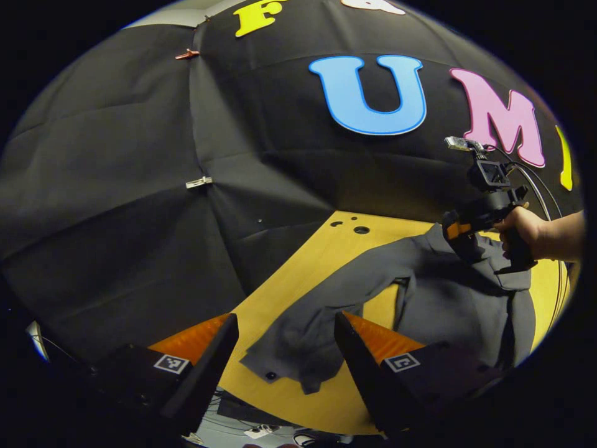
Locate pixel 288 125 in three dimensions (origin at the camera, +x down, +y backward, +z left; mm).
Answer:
(-377, -596, 29)

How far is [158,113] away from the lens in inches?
18.40

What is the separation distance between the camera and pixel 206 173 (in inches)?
25.70

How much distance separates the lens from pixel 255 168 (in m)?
0.706

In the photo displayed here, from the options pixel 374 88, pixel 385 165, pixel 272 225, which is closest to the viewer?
pixel 374 88

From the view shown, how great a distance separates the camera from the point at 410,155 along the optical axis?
493 millimetres

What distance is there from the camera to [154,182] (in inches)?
20.01

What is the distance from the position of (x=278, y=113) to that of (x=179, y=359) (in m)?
0.718

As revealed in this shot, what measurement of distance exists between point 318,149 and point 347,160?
10.3 centimetres

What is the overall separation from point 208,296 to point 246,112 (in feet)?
2.654

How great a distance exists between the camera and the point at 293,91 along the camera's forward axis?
1.652ft

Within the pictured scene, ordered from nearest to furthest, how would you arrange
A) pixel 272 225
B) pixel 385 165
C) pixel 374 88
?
pixel 374 88, pixel 385 165, pixel 272 225

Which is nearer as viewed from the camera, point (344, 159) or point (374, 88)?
point (374, 88)

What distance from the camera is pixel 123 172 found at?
0.416 m

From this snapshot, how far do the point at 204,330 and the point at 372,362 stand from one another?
106 mm

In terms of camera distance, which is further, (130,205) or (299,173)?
(299,173)

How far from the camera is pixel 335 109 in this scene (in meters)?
0.492

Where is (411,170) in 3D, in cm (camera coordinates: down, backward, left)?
(-18.8, -52.1, -34.8)

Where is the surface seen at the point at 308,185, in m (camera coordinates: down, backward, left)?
(-0.159, -0.714, -0.036)

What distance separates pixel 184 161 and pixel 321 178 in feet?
1.601

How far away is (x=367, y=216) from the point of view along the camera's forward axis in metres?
0.687

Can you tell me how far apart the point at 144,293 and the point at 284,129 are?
0.794 meters

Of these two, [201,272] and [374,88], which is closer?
[374,88]
